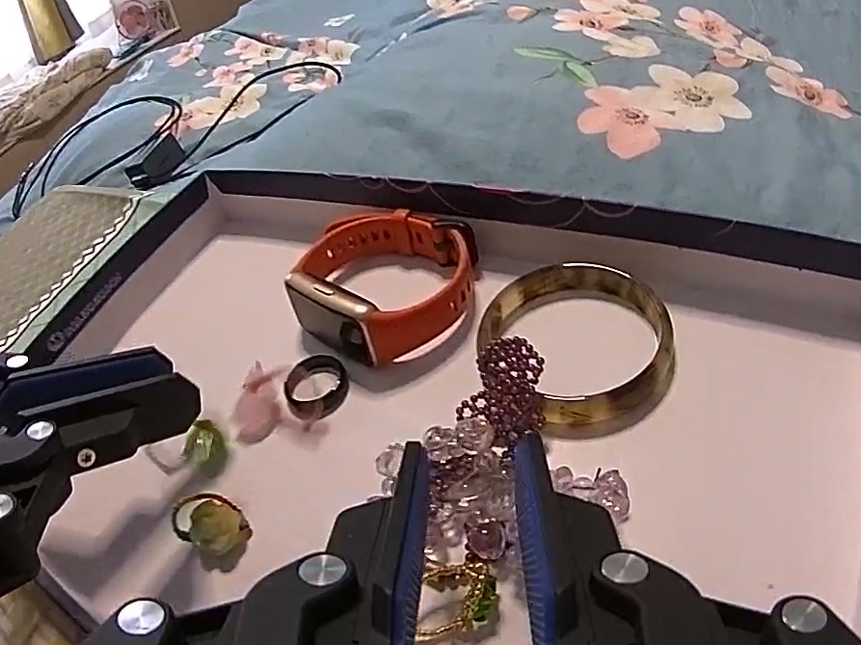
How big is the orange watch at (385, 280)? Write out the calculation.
Physical size ~ 7.0 cm
Edge pixels: (302, 324), (474, 235)
Size in the image = sqrt((474 - 302)**2 + (324 - 235)**2) = 194 px
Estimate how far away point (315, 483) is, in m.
0.170
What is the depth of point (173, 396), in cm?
14.8
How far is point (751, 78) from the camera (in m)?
0.447
